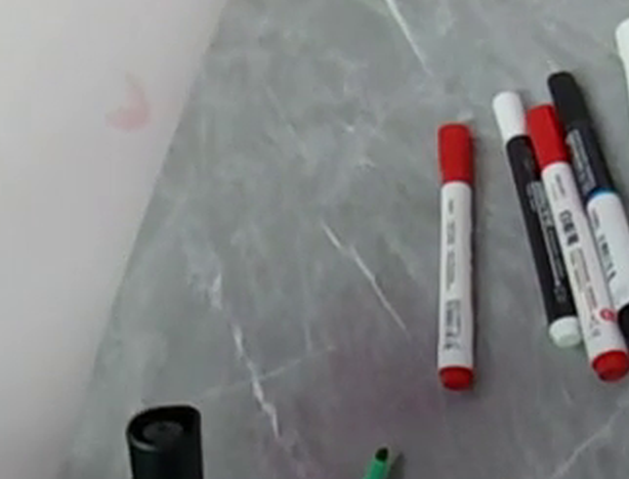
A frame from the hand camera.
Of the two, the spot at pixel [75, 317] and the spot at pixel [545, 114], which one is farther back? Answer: The spot at pixel [75, 317].
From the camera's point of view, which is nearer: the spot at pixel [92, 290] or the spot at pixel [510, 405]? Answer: The spot at pixel [510, 405].
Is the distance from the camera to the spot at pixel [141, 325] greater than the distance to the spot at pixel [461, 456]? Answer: Yes.
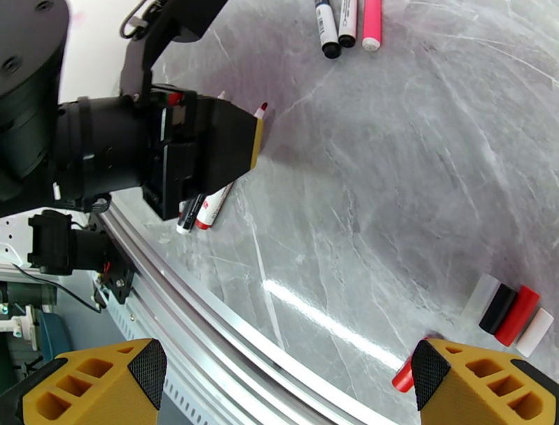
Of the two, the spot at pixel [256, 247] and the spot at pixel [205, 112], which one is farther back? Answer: The spot at pixel [256, 247].
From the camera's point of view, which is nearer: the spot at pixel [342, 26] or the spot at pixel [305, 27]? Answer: The spot at pixel [342, 26].
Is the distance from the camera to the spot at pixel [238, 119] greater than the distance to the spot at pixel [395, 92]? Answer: No.
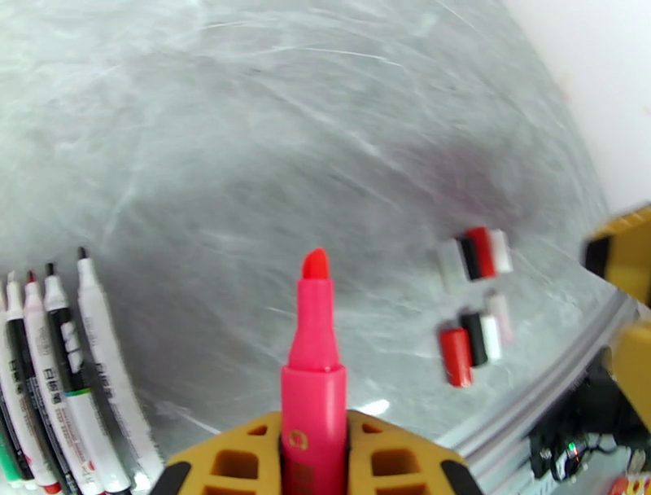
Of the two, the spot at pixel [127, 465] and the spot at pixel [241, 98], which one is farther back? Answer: The spot at pixel [241, 98].
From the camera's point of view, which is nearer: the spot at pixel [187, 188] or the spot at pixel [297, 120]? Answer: The spot at pixel [187, 188].
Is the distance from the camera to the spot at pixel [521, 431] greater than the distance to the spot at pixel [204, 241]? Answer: Yes.
